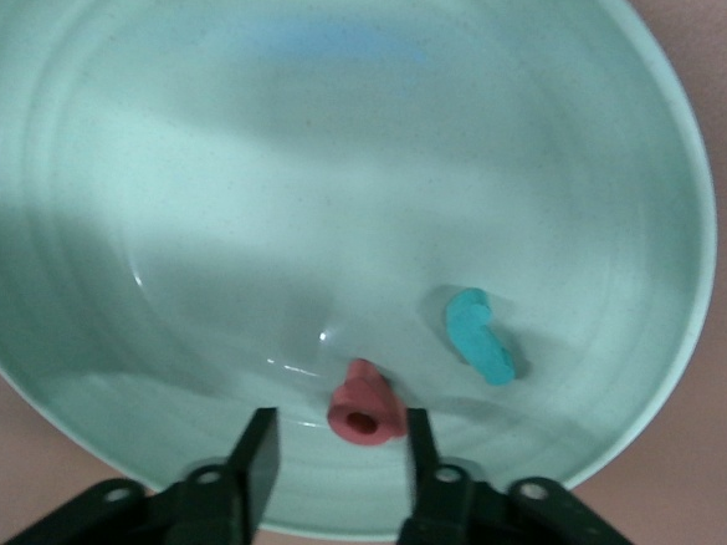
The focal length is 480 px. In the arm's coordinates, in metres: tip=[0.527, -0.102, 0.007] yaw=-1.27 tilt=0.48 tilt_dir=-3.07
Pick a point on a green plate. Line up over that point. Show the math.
Green plate: pixel (343, 135)
Going straight down, the gripper lands at: (340, 431)
Gap right in the image ≈ 0.004 m
Gap up in the image ≈ 0.100 m
Image right, in the arm's axes = (cos(yaw), sin(yaw)) = (cos(-1.27), sin(-1.27)) = (0.296, -0.955)
Image up, in the arm's axes = (-sin(yaw), cos(yaw)) = (0.955, 0.296)
Move = gap right · image right + gap up · image up = 0.004 · (0.296, -0.955) + 0.100 · (0.955, 0.296) = (0.097, 0.026) m
Goal = tip + move = (0.527, -0.102) + (0.097, 0.026) = (0.624, -0.076) m
Length of the move = √(0.097² + 0.026²) = 0.100 m
Lined up to begin with (within 0.02 m)? 0.100 ≥ 0.02, so no
